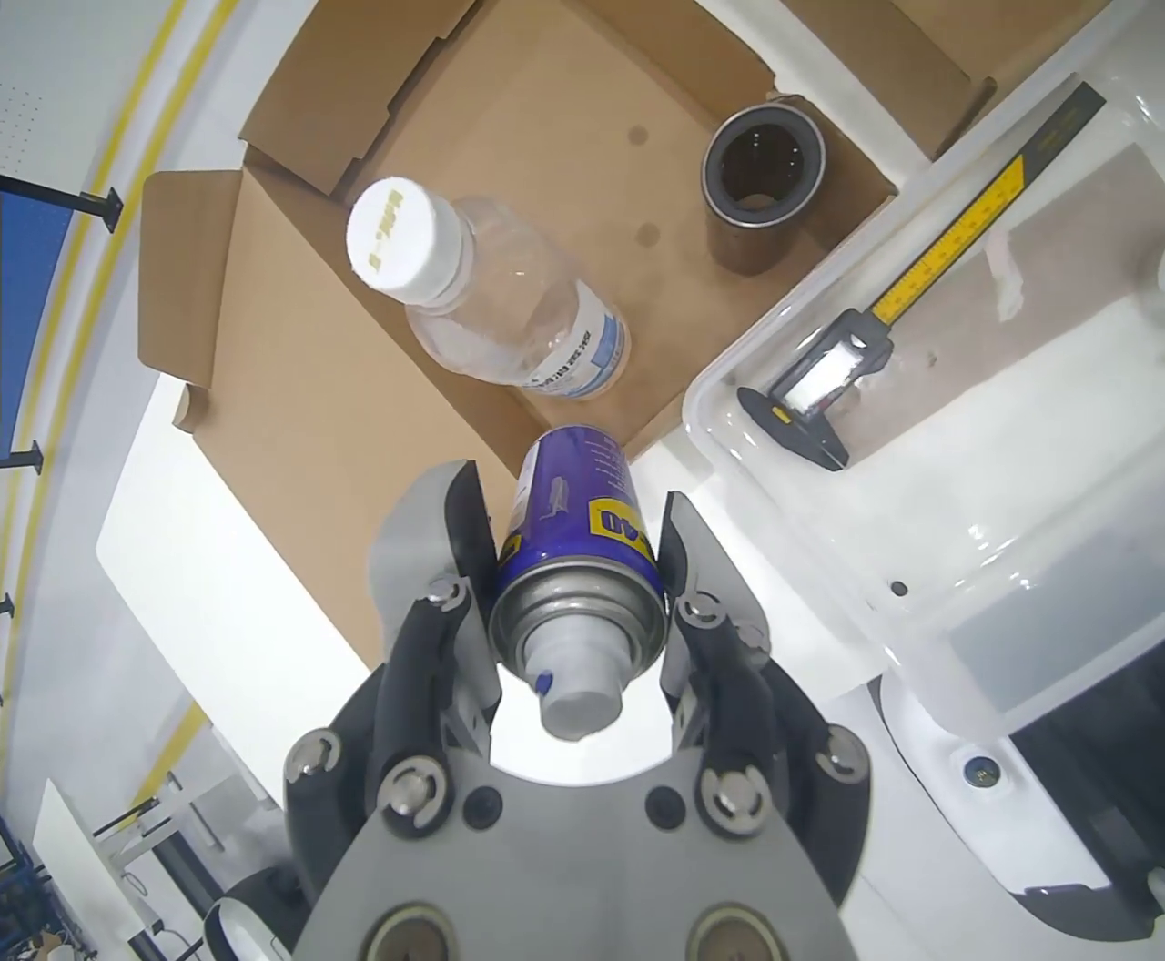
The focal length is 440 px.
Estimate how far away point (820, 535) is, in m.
0.263
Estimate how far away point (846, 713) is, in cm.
93.1
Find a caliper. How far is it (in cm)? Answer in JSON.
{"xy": [921, 280], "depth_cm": 21.5}
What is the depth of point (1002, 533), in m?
0.232
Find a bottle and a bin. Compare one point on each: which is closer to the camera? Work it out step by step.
Bottle: at (493, 290), depth ≈ 14.2 cm
Bin: at (719, 381), depth ≈ 17.7 cm
Comparison: 14.2 < 17.7
Closer: bottle
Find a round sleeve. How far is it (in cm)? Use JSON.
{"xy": [763, 180], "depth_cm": 20.1}
